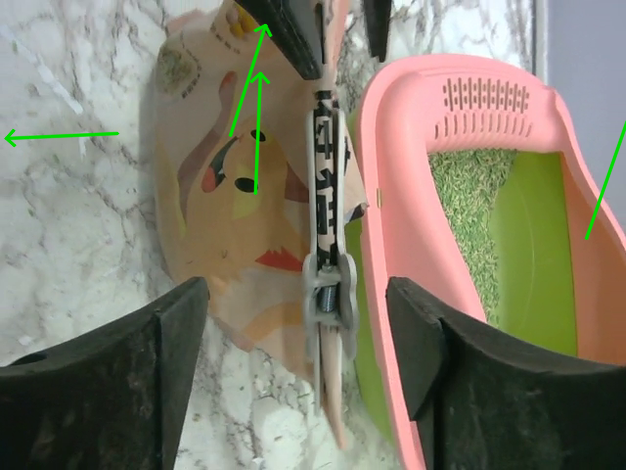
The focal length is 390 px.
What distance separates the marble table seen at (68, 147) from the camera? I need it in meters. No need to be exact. 0.25
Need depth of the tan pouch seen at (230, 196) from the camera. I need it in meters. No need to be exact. 0.19
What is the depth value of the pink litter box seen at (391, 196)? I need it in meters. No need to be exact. 0.27
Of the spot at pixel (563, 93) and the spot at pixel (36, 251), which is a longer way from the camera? spot at pixel (563, 93)
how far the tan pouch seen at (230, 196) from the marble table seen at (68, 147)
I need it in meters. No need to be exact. 0.14
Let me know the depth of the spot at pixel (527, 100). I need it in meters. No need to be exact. 0.36
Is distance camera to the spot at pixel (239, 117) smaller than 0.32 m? Yep
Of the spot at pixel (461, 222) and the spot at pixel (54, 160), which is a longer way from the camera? spot at pixel (461, 222)
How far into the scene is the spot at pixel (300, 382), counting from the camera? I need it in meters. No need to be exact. 0.33
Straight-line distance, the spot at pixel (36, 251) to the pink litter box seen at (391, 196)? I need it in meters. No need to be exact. 0.23
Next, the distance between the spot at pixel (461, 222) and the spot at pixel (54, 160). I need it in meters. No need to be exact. 0.38
